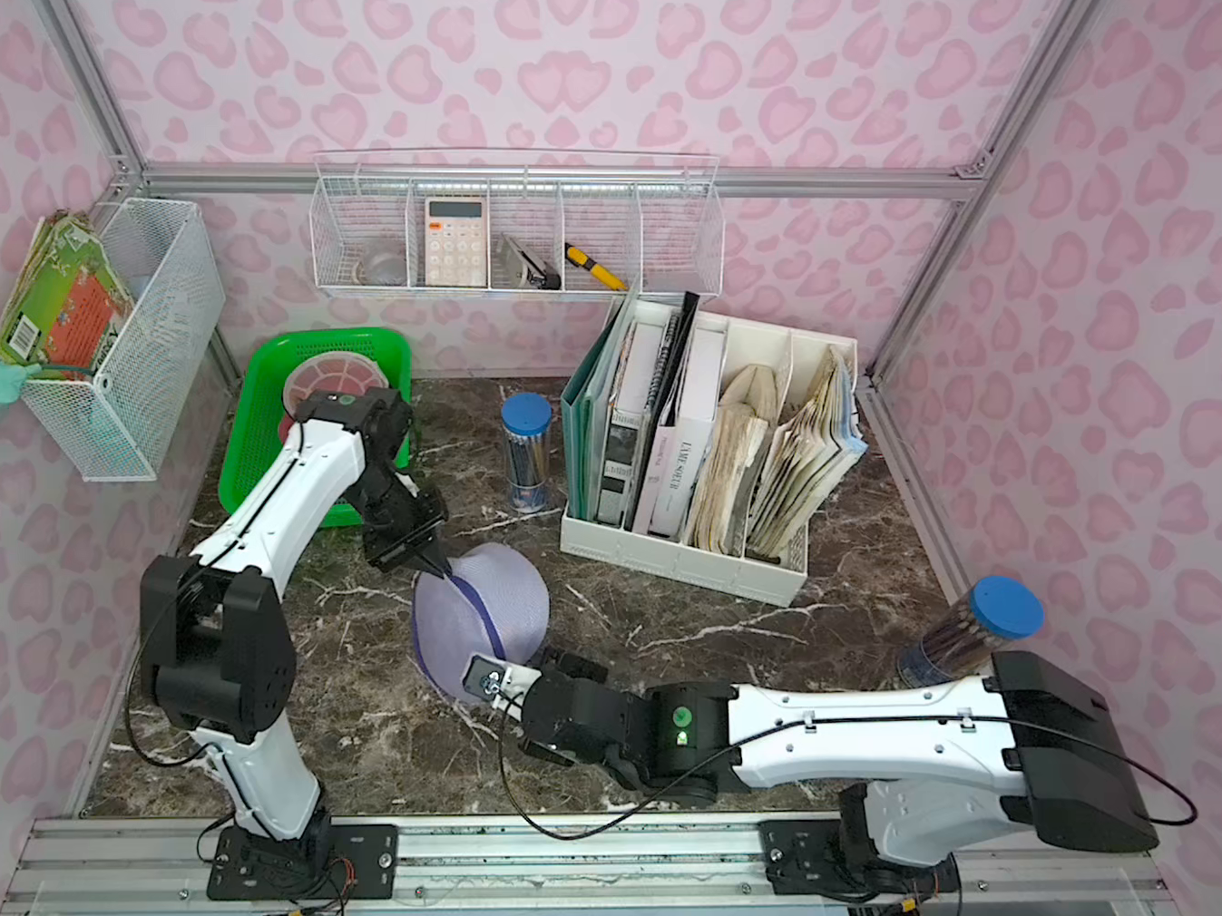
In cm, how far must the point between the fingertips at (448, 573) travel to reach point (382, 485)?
16.5
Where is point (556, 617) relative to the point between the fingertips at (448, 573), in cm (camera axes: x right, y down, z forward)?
13.6, 8.5, 12.0
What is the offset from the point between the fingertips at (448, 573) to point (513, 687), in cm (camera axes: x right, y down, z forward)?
7.9, 6.2, -19.7
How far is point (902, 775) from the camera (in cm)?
45.8
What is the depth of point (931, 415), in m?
1.140
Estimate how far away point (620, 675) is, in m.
0.887
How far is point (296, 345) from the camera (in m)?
1.170
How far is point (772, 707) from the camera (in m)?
0.506
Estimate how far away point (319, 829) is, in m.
0.663
